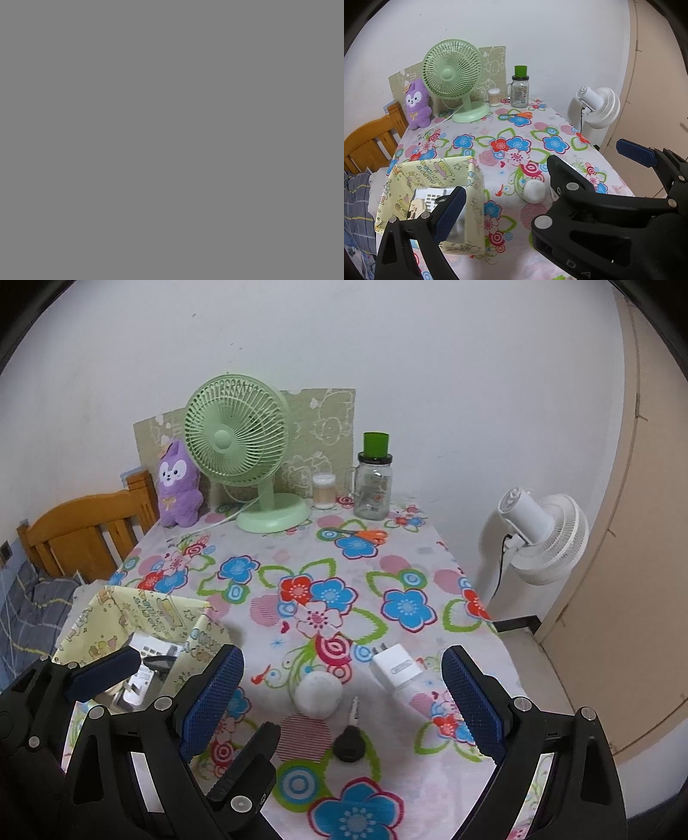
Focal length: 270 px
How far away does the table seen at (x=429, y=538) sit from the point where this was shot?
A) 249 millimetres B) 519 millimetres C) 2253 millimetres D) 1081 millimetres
B)
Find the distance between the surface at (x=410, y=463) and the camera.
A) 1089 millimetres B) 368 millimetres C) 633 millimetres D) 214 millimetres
C)
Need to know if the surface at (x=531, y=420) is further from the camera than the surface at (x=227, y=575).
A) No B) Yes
B)
